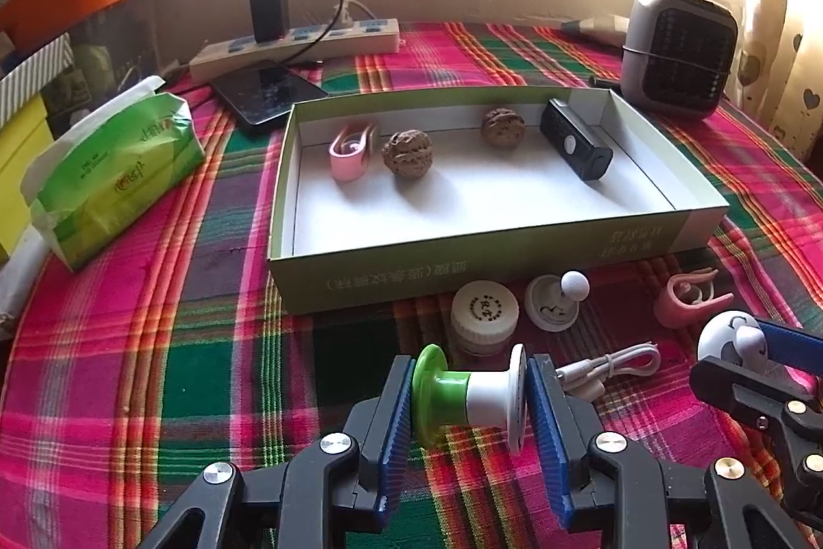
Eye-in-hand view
Would a finger opening of 4 centimetres be wide enough for the walnut? (yes/no)

yes

As the frame is displayed, does the plaid cloth near (x=148, y=376) sit down or up from the power strip?

down

which way does the walnut move in the image to get to the power strip, up or down?

up

If the power strip stays put, which way does the white knob go to reach it, right or left?

left

what's the camera-frame offset from the green-and-white spool near (x=469, y=398) to the white knob near (x=556, y=301) (left/right, up/down, forward/back)? [centimetres]

4 centimetres right / 2 centimetres up / 6 centimetres forward

Toward which side of the frame must the power strip be moved to get to the open box near (x=472, y=259)? Say left or right.

right

